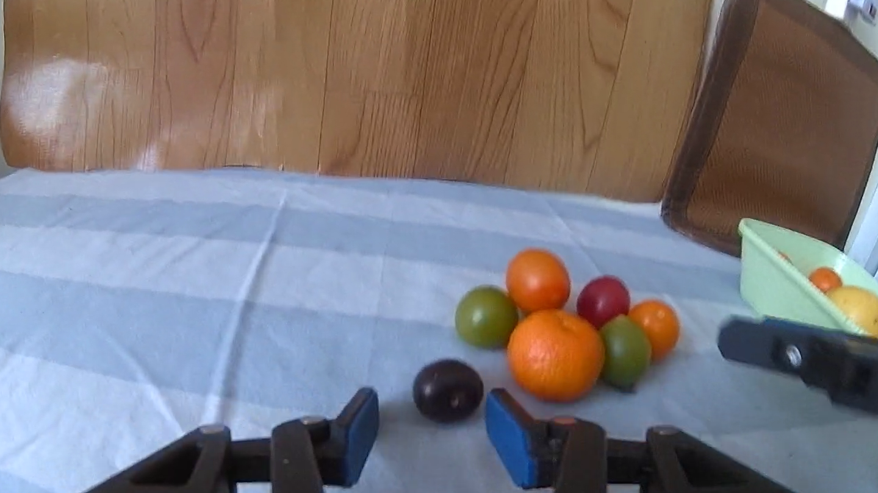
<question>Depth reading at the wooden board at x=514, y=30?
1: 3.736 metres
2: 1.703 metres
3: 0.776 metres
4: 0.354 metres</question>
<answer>4</answer>
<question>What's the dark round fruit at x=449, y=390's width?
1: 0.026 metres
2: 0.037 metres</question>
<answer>1</answer>
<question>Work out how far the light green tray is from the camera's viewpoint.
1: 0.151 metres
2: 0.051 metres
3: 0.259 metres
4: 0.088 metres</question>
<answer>3</answer>
